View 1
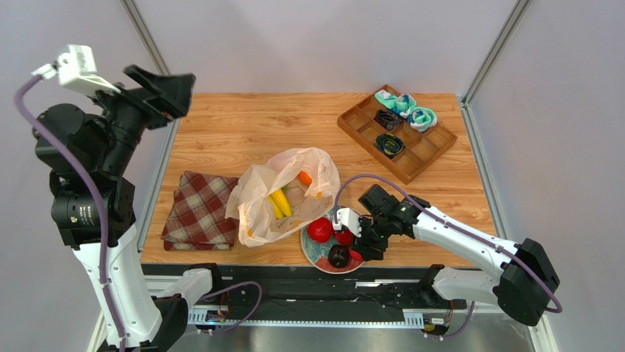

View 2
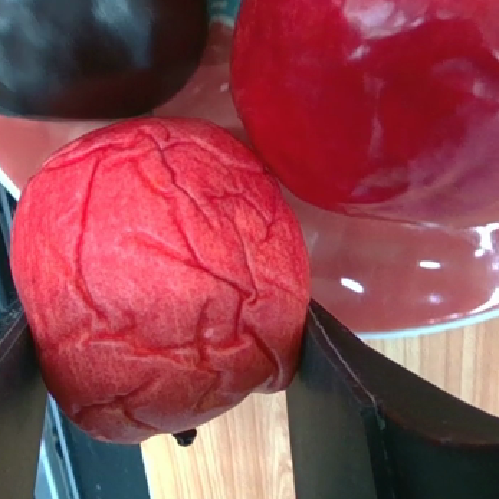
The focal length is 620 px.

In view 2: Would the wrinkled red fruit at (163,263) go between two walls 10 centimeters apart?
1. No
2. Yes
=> 2
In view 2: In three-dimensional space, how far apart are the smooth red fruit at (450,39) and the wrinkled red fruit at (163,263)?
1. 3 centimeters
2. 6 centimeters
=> 2
